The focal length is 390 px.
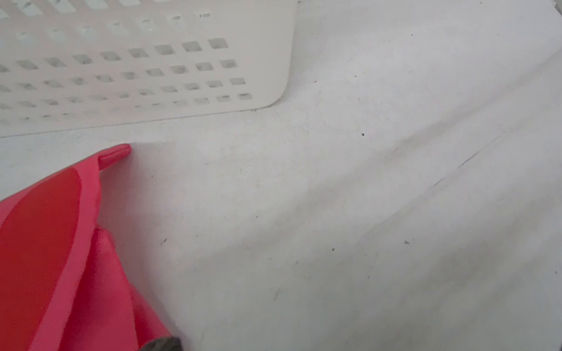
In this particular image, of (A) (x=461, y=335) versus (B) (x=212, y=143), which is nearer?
(A) (x=461, y=335)

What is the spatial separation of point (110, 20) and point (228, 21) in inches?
1.67

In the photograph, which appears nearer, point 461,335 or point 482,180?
point 461,335

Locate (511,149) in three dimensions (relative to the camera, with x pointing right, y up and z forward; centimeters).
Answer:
(12.0, 1.2, 18.4)

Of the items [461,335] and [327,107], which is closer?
[461,335]

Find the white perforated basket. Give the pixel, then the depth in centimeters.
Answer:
[66,52], 18.3 centimeters

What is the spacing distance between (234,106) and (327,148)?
0.057 m

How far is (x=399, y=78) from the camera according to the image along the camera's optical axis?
222mm

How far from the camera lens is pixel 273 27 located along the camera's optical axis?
0.576 feet

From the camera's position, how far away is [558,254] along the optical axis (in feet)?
0.506

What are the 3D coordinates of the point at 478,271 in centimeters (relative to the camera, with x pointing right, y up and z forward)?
(8.5, -3.9, 15.8)

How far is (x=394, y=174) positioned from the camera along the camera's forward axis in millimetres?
190

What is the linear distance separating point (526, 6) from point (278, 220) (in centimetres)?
22.0

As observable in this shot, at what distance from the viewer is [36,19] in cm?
16.3

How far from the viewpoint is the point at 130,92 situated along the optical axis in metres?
0.212

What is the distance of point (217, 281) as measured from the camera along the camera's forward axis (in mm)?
181

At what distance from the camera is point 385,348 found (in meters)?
0.153
